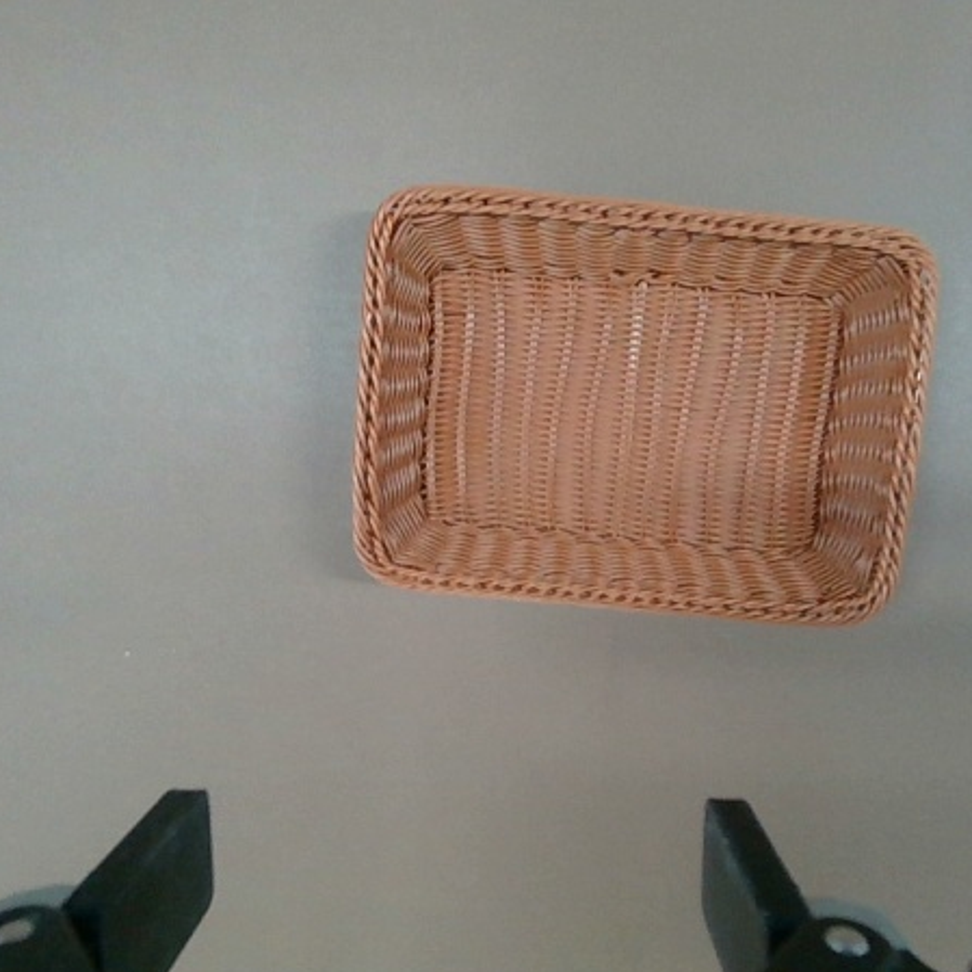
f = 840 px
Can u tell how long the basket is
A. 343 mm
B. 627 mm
A.
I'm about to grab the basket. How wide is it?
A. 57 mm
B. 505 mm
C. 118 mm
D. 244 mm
D.
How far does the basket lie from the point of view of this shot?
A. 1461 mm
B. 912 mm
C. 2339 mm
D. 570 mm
D.
